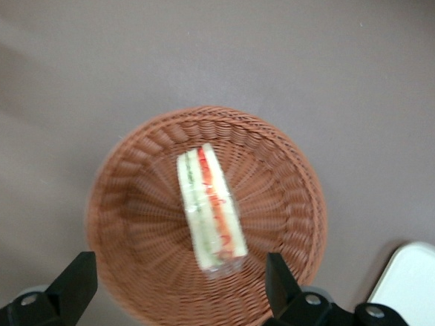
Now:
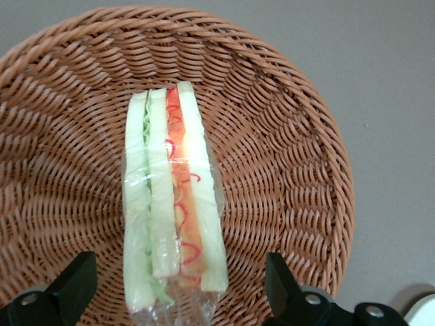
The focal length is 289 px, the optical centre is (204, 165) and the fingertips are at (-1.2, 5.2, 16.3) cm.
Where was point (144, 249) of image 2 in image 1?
[203, 242]
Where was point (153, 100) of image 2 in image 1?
[190, 159]
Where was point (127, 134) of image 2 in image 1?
[180, 182]
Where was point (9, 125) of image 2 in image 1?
[114, 188]
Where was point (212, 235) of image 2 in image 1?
[235, 229]
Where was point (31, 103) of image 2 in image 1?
[123, 172]
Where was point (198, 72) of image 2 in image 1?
[213, 133]
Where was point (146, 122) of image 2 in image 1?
[190, 174]
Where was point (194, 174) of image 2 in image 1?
[221, 199]
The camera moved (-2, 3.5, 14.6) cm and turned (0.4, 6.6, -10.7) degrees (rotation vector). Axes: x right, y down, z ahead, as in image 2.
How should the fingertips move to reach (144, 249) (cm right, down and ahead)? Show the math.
Match in image 1: (203, 242)
Lens distortion: small, but the shift is too small to rely on once the turn is undone
Estimated depth ≈ 14.3 cm
Right of the camera = (x − centre x) × depth / focal length = (144 − 204) × 14.3 / 289 = -3.0 cm
Down from the camera = (y − centre y) × depth / focal length = (249 − 165) × 14.3 / 289 = 4.2 cm
Offset = (right, down, depth) − fingertips = (-3.0, 4.2, 14.3) − (-1.2, 5.2, 16.3) = (-1.8, -1.0, -2.0) cm
Would the fingertips close on that exact spot? maybe
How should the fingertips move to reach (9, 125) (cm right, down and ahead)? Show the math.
Match in image 1: (114, 188)
Lens distortion: small
With the camera's turn undone = (114, 188) rotated by (-0.4, -6.6, 10.7) degrees = (73, 170)
Shift in x = 73 − 9 = 64 px
Pixels from centre = 73 − 204 = -131 px
Depth = (focal length × move right − pixels from centre × move ahead) / shift = (289 × (-2) − (-131) × 14.6) / 64 = (-578 − (-1912.6)) / 64 = 1334.6 / 64 = 20.9 cm
Right of the camera ≈ -14.3 cm
Down from the camera ≈ -2.8 cm
Offset = (right, down, depth) − fingertips = (-14.3, -2.8, 20.9) − (-1.2, 5.2, 16.3) = (-13.1, -8.0, 4.6) cm
Would the fingertips close on that exact spot? no
